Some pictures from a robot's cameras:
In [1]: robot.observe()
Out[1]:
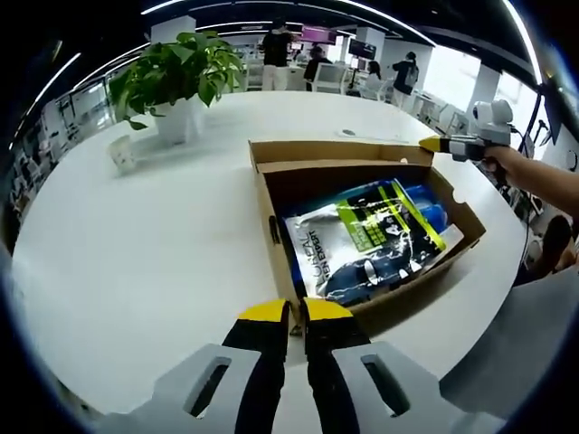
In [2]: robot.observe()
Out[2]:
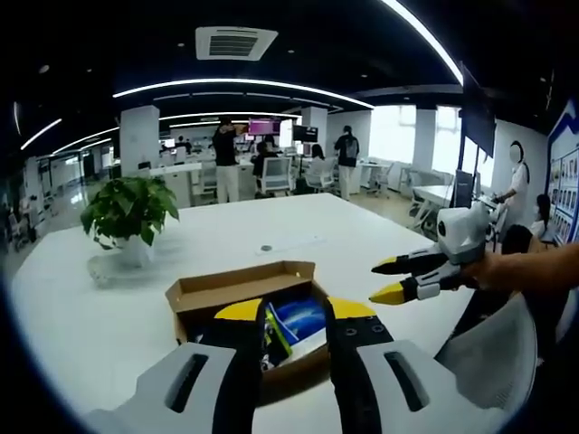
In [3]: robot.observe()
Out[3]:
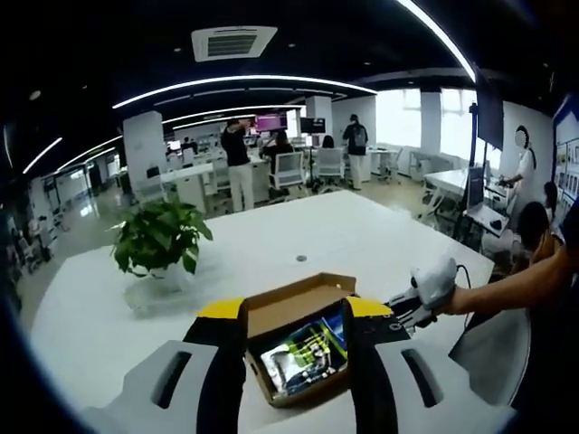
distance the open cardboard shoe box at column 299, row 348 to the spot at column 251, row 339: 105 millimeters
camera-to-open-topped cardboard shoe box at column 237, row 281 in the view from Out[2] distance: 466 millimeters
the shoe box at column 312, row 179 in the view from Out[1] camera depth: 226 millimeters
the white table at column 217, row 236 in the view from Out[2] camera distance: 734 millimeters
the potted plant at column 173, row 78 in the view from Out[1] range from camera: 256 millimeters
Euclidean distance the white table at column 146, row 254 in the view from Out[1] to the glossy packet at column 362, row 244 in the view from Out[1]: 292 millimeters
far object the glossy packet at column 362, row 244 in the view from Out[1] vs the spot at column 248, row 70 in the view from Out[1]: The spot at column 248, row 70 in the view from Out[1]
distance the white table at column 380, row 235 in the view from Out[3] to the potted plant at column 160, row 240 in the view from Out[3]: 854 millimeters
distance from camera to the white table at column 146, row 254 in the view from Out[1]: 212 millimeters
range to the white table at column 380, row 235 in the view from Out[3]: 830 millimeters
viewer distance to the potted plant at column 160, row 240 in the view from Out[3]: 394 millimeters
